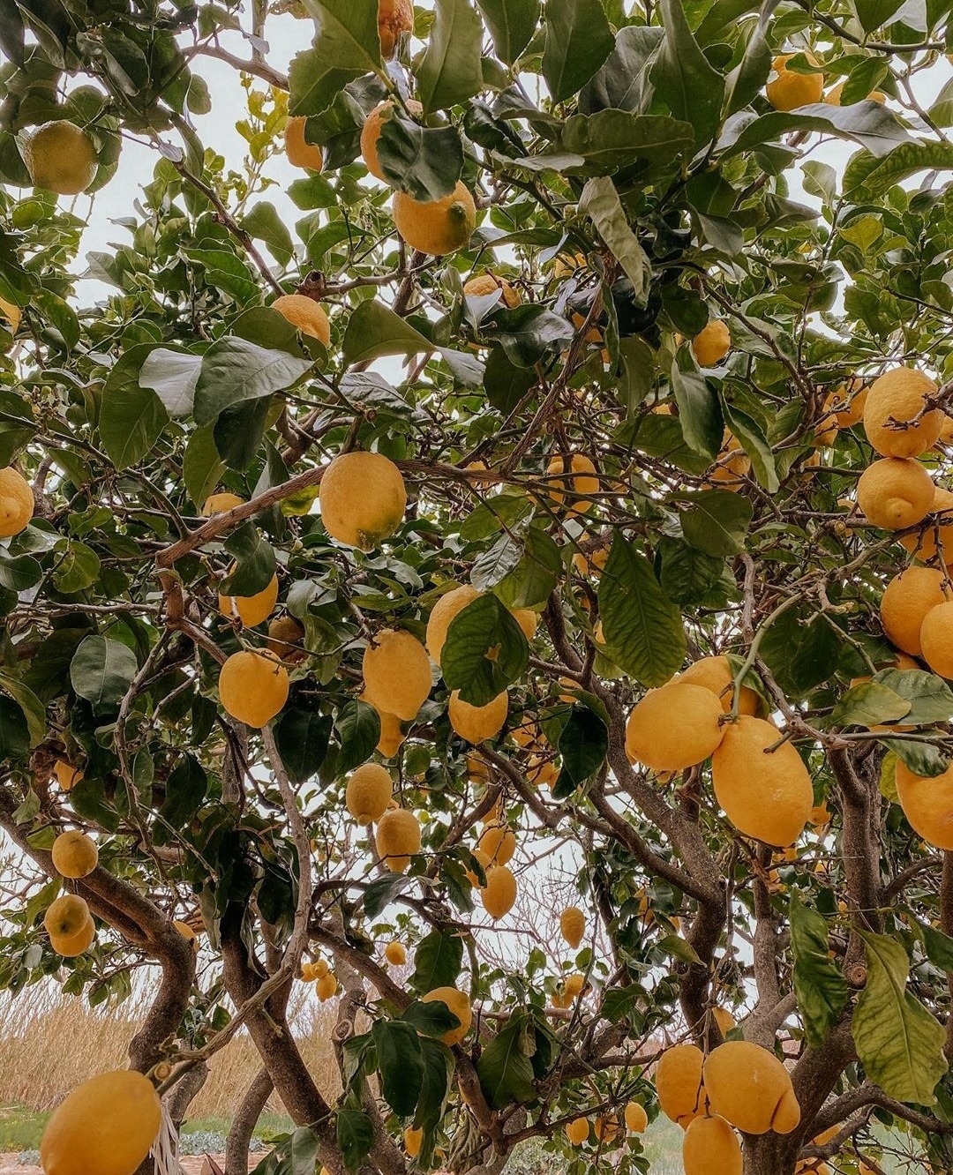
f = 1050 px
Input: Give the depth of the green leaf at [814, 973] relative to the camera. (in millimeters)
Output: 679 mm
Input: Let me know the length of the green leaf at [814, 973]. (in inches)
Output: 3.9 in
